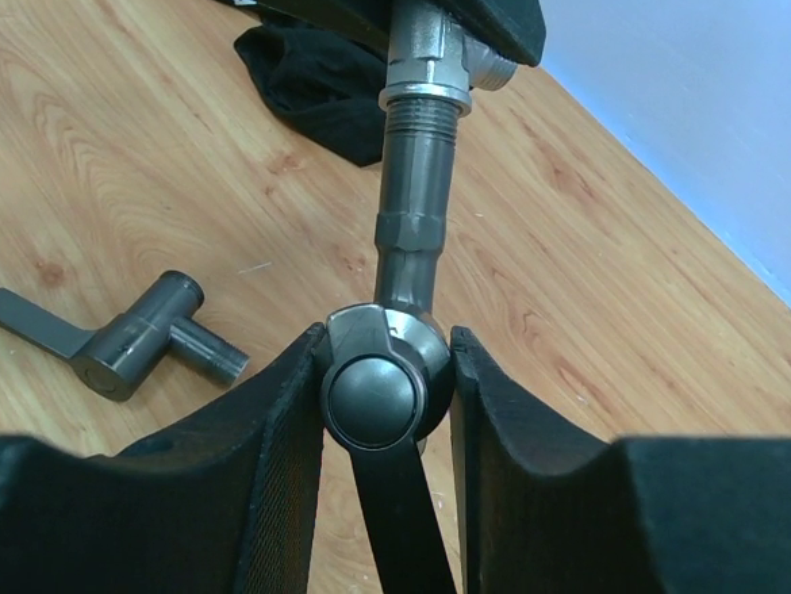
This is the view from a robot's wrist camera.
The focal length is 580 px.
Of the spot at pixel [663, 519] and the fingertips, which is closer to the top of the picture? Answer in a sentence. The fingertips are closer to the top edge than the spot at pixel [663, 519].
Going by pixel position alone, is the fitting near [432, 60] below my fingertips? No.
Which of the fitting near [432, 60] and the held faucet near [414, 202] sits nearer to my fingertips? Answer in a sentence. The closer one is the held faucet.
